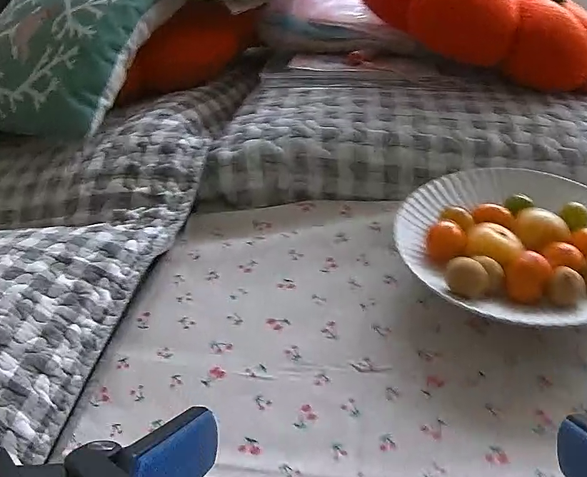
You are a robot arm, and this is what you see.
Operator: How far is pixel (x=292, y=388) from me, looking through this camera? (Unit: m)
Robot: 0.346 m
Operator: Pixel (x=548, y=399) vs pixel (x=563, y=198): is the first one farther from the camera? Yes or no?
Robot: no
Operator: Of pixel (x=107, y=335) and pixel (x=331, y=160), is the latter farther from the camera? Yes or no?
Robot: yes
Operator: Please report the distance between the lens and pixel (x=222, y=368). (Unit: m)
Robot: 0.369 m
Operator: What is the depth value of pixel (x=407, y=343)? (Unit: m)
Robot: 0.366 m
